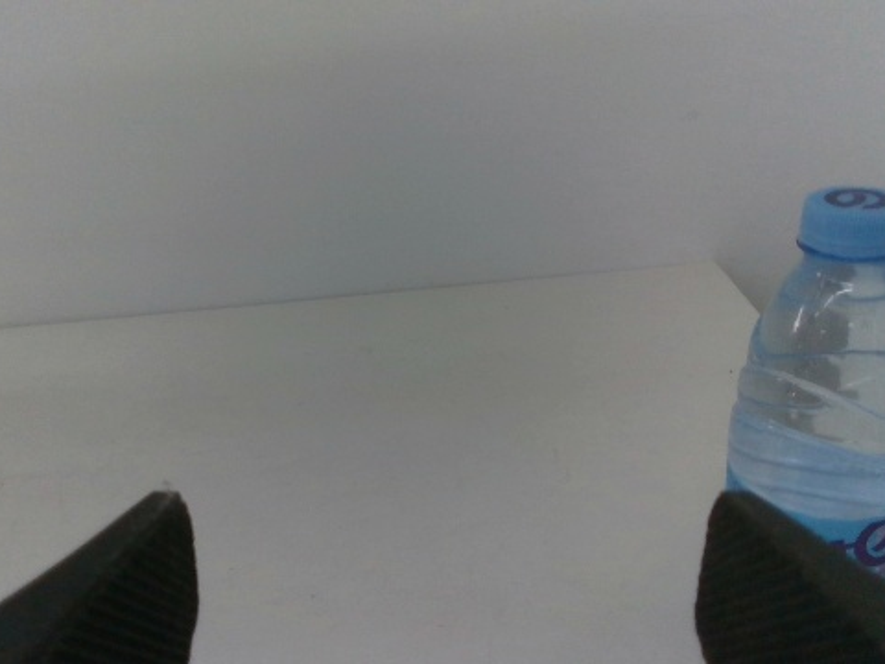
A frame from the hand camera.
how far do the fingers have to go forward to get to the bottle
Use a full sentence.
Answer: The approach depth from the fingertips to the bottle is about 0.142 metres.
How far is the bottle laterally from where the fingertips are? Use a full sentence.
Answer: Measured left/right from the fingertips, the bottle sits 0.130 metres to the right.
